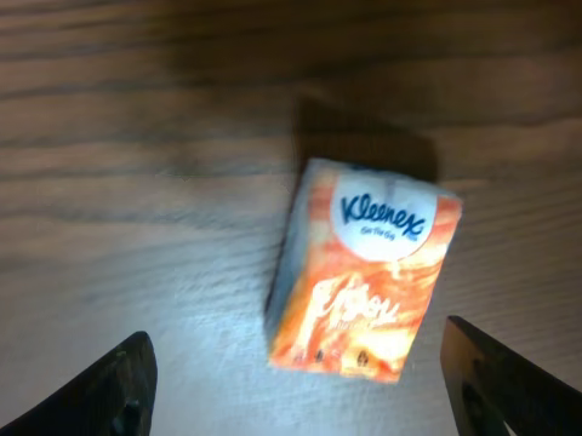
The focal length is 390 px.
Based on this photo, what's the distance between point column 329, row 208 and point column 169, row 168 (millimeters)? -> 63 millimeters.
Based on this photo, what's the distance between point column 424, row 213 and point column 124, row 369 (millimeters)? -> 94 millimeters.
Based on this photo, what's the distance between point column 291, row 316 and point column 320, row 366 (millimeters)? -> 22 millimeters.
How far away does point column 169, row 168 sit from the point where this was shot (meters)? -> 0.145 meters.
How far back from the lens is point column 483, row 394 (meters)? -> 0.079 meters.
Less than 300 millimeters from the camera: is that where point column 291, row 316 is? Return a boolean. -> True
